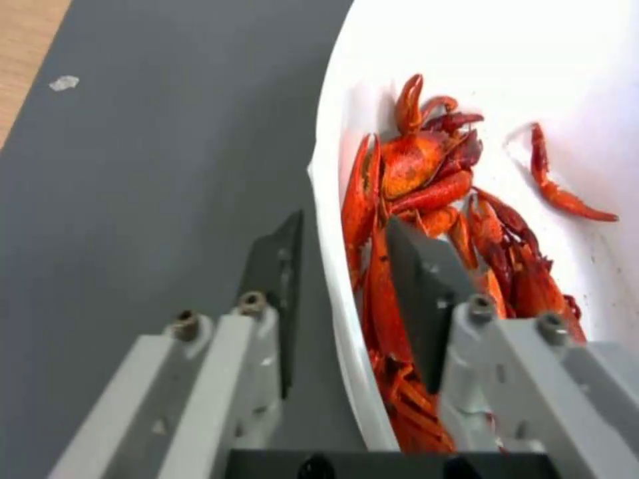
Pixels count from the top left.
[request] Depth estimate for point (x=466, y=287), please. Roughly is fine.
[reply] approximately 3 inches
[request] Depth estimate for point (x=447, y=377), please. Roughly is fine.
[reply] approximately 3 inches
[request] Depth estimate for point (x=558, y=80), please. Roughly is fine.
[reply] approximately 7 inches
